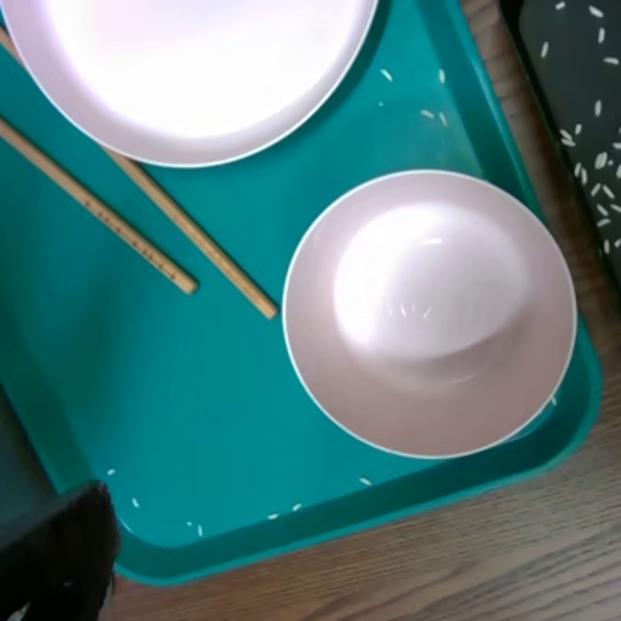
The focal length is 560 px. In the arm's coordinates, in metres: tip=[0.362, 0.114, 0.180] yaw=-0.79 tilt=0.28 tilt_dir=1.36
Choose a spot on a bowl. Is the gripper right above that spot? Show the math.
Bowl: pixel (430, 311)
Going straight down, the gripper lands at: (442, 307)
Error right in the image ≈ -0.006 m
Error up in the image ≈ -0.003 m
Image right, in the arm's axes = (cos(yaw), sin(yaw)) = (cos(-0.79), sin(-0.79)) = (0.704, -0.710)
Image up, in the arm's axes = (-sin(yaw), cos(yaw)) = (0.710, 0.704)
Move = error right × image right + error up × image up = -0.006 × (0.704, -0.710) + (-0.003) × (0.710, 0.704) = (-0.006, 0.002) m
Target = tip + move = (0.362, 0.114) + (-0.006, 0.002) = (0.356, 0.116) m
Distance to move = √((-0.006)² + 0.002²) = 0.006 m
Lined up (within 0.02 m)? 0.006 < 0.02, so yes
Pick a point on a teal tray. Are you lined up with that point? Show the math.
Teal tray: pixel (166, 407)
Going straight down, the gripper lands at: (442, 307)
Error right in the image ≈ -0.153 m
Error up in the image ≈ -0.065 m
Image right, in the arm's axes = (cos(yaw), sin(yaw)) = (cos(-0.79), sin(-0.79)) = (0.704, -0.710)
Image up, in the arm's axes = (-sin(yaw), cos(yaw)) = (0.710, 0.704)
Move = error right × image right + error up × image up = -0.153 × (0.704, -0.710) + (-0.065) × (0.710, 0.704) = (-0.154, 0.063) m
Target = tip + move = (0.362, 0.114) + (-0.154, 0.063) = (0.208, 0.177) m
Distance to move = √((-0.154)² + 0.063²) = 0.166 m
Lined up (within 0.02 m)? 0.166 ≥ 0.02, so no
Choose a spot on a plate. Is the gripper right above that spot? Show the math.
Plate: pixel (188, 78)
Going straight down, the gripper lands at: (442, 307)
Error right in the image ≈ -0.127 m
Error up in the image ≈ 0.109 m
Image right, in the arm's axes = (cos(yaw), sin(yaw)) = (cos(-0.79), sin(-0.79)) = (0.704, -0.710)
Image up, in the arm's axes = (-sin(yaw), cos(yaw)) = (0.710, 0.704)
Move = error right × image right + error up × image up = -0.127 × (0.704, -0.710) + 0.109 × (0.710, 0.704) = (-0.012, 0.167) m
Target = tip + move = (0.362, 0.114) + (-0.012, 0.167) = (0.350, 0.281) m
Distance to move = √((-0.012)² + 0.167²) = 0.167 m
Lined up (within 0.02 m)? 0.167 ≥ 0.02, so no
